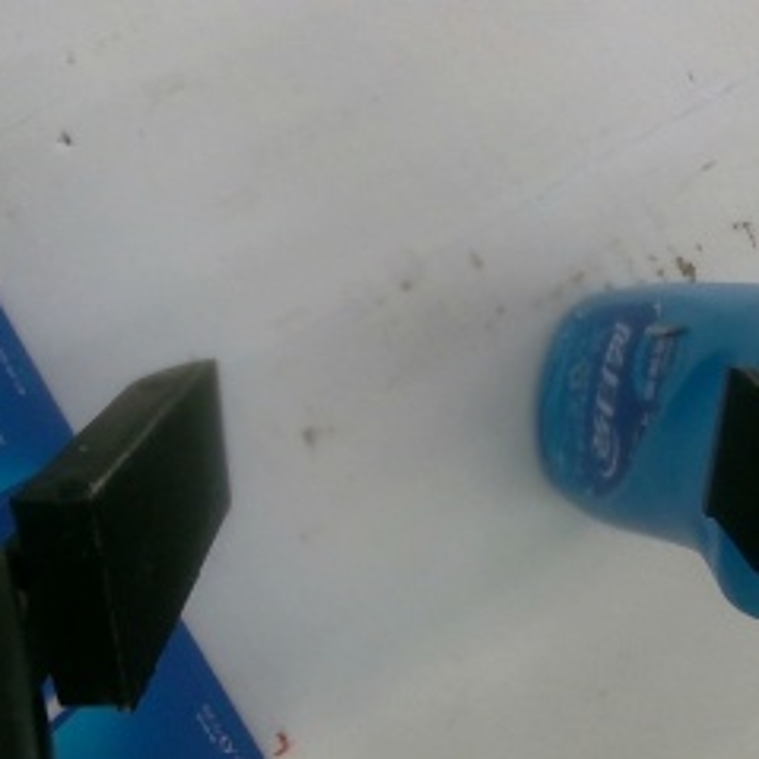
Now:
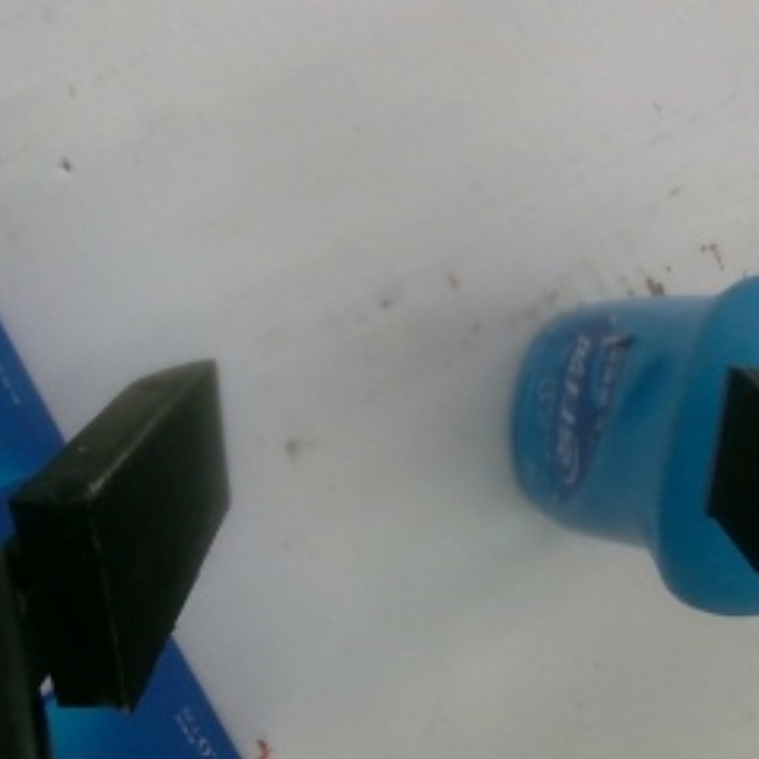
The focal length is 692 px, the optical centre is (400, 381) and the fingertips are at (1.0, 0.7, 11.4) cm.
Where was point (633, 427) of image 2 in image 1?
[686, 424]
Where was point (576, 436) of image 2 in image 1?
[615, 429]
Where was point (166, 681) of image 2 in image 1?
[183, 678]
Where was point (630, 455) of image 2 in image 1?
[682, 454]
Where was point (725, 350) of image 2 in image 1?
out of view
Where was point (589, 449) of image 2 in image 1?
[632, 444]
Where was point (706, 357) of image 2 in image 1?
out of view
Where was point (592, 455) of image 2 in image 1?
[635, 451]
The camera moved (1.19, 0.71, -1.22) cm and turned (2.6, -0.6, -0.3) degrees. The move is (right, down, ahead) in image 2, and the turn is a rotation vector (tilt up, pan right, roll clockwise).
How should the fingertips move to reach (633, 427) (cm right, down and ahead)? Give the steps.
Same point in image 1: (686, 424)
Lens distortion: small
With the camera's turn undone = (686, 424) rotated by (-2.6, 0.6, 0.3) degrees = (695, 457)
Disparity in x = 695 - 633 = 62 px
Pixels from centre = 695 - 400 = 295 px
Depth = (focal length * move right - pixels from centre * move ahead) / disparity = (692 * 1.19 - 295 * (-1.22)) / 62 = (823.48 - (-359.9)) / 62 = 1183.38 / 62 = 19.1 cm
Right of the camera = (x - centre x) * depth / focal length = (633 - 400) * 19.1 / 692 = 6.4 cm
Down from the camera = (y - centre y) * depth / focal length = (427 - 381) * 19.1 / 692 = 1.3 cm
From the fingertips = (right, down, depth) - fingertips = (6.4, 1.3, 19.1) - (1.0, 0.7, 11.4) = (5.4, 0.6, 7.7) cm
Between the fingers? no
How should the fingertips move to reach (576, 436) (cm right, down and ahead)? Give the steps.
Same point in image 1: (615, 429)
Lens distortion: small
With the camera's turn undone = (615, 429) rotated by (-2.6, 0.6, 0.3) degrees = (624, 462)
Disparity in x = 624 - 576 = 48 px
Pixels from centre = 624 - 400 = 224 px
Depth = (focal length * move right - pixels from centre * move ahead) / disparity = (692 * 1.19 - 224 * (-1.22)) / 48 = (823.48 - (-273.28)) / 48 = 1096.76 / 48 = 22.8 cm
Right of the camera = (x - centre x) * depth / focal length = (576 - 400) * 22.8 / 692 = 5.8 cm
Down from the camera = (y - centre y) * depth / focal length = (436 - 381) * 22.8 / 692 = 1.8 cm
From the fingertips = (right, down, depth) - fingertips = (5.8, 1.8, 22.8) - (1.0, 0.7, 11.4) = (4.8, 1.1, 11.4) cm
Between the fingers? no
